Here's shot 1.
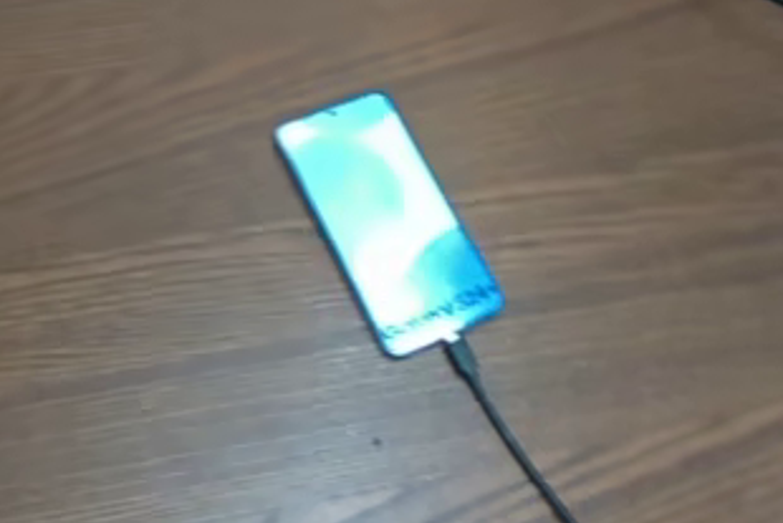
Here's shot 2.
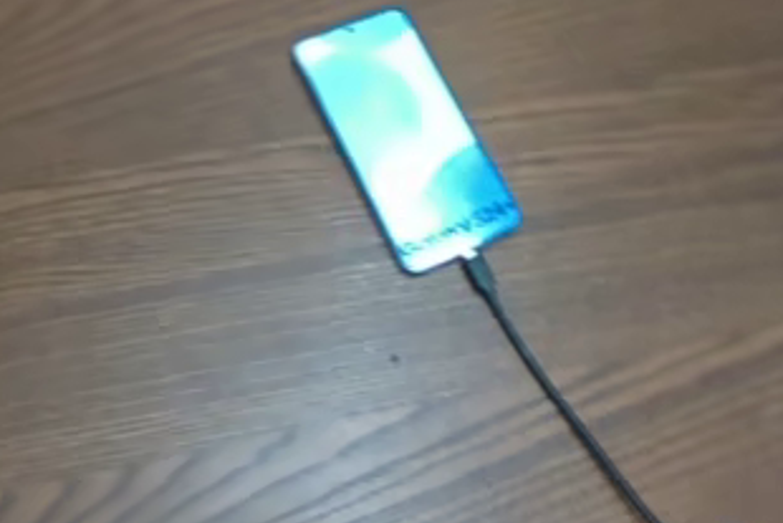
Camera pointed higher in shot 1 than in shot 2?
yes
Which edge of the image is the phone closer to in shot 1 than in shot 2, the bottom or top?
bottom
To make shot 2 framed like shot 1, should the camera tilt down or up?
up
